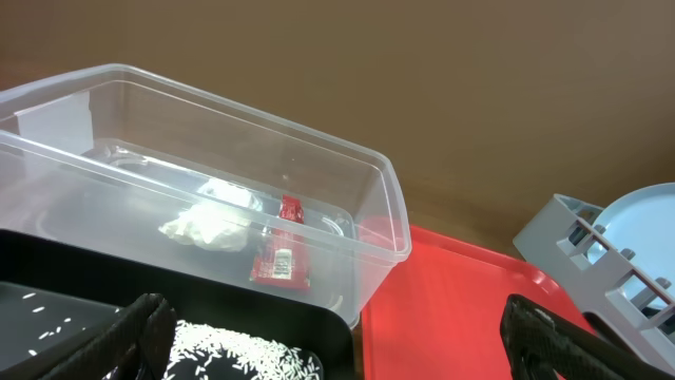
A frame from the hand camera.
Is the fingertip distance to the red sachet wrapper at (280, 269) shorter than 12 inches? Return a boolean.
True
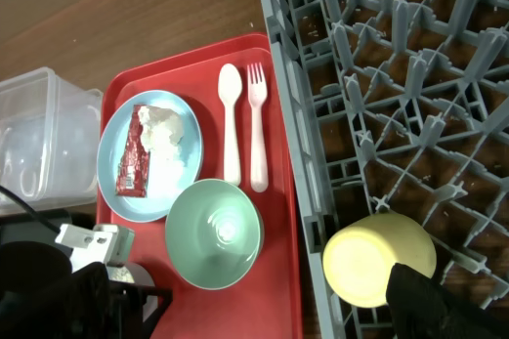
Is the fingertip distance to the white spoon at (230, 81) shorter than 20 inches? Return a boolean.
True
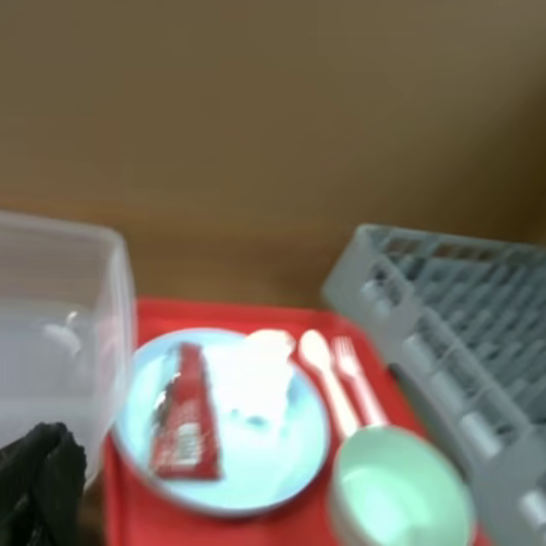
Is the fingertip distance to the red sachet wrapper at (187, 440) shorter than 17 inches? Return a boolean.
True
